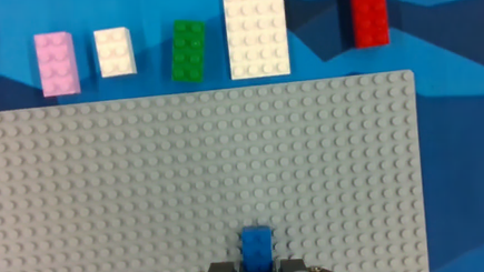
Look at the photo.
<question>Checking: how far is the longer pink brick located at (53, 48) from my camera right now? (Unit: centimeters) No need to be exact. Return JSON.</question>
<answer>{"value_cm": 26}</answer>
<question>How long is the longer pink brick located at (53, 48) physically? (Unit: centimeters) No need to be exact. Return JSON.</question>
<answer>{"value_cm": 3}</answer>
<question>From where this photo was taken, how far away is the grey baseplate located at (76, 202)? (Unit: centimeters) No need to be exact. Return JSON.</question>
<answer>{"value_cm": 28}</answer>
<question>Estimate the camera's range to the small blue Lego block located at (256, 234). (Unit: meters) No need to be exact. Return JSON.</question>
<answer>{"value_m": 0.27}</answer>
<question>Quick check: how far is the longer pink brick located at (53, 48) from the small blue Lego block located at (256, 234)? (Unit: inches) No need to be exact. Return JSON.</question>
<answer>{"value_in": 6}</answer>
